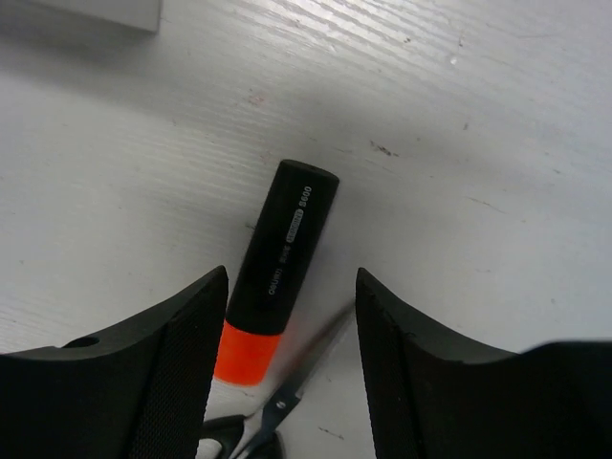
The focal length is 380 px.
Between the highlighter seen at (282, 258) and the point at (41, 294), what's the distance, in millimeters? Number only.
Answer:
122
